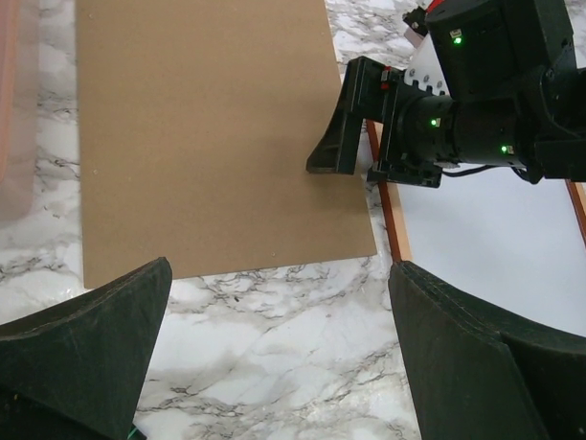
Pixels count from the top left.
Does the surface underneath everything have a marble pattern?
Yes, it does.
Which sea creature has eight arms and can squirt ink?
An octopus has eight arms and can squirt ink.
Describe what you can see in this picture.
A black robot arm with small green lights reaches over a flat brown panel and a white panel with wooden edging, with dark gripper jaws in the foreground.
If I'm looking through this camera, how far away is the board located at [200, 123] in mm? A rough figure will do. Spell it out.
four hundred fifteen millimetres
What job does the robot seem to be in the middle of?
Possibly assembling a picture frame
